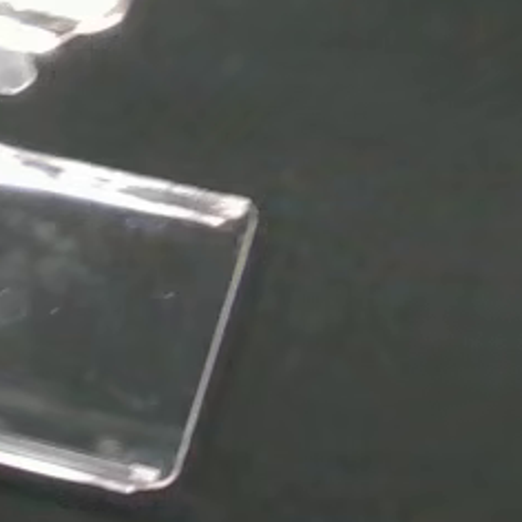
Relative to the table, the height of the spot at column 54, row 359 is 0mm.
